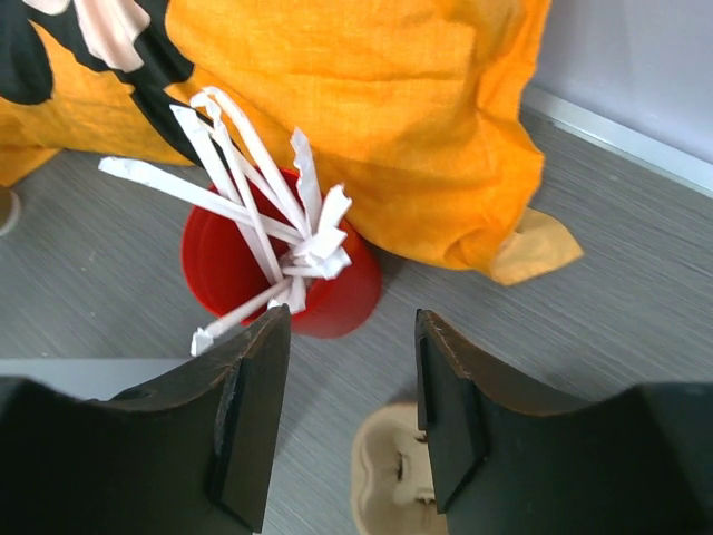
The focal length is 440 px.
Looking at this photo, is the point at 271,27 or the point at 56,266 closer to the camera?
the point at 271,27

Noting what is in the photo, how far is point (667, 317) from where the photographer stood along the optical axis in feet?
1.125

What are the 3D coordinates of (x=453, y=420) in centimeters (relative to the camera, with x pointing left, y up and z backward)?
(-1.9, -3.1, -8.8)

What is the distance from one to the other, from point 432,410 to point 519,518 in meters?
0.051

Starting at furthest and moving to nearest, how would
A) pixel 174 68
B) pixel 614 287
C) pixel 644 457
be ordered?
pixel 614 287, pixel 174 68, pixel 644 457

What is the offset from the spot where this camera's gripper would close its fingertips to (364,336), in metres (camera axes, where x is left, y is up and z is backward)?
(-0.009, -0.045, -0.249)

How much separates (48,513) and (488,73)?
323mm

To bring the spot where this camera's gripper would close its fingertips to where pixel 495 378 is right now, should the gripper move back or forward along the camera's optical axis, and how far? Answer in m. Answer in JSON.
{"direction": "back", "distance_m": 0.063}

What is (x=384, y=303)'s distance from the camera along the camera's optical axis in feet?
1.315

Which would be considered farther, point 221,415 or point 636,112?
point 636,112

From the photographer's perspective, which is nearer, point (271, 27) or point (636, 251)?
point (271, 27)

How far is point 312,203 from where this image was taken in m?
0.235

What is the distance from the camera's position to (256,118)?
12.75 inches

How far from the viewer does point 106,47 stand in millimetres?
331

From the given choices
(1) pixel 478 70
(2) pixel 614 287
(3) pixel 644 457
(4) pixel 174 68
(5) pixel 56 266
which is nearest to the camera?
(3) pixel 644 457

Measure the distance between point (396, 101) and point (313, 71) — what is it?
5.6 cm

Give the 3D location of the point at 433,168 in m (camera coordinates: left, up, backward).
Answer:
(-0.056, 0.072, -0.322)

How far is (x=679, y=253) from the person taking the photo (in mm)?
351

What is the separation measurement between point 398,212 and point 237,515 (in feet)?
0.972

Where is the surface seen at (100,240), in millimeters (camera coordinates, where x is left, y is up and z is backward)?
(295, 31, -497)

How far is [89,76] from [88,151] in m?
0.171

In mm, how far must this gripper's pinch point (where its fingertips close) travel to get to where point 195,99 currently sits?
161

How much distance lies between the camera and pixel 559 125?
1.341 feet

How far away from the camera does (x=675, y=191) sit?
0.361m

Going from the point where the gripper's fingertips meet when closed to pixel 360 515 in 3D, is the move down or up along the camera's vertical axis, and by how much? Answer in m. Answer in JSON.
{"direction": "down", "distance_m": 0.158}

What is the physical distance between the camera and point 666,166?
380 millimetres

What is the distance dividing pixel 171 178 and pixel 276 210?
0.249 ft
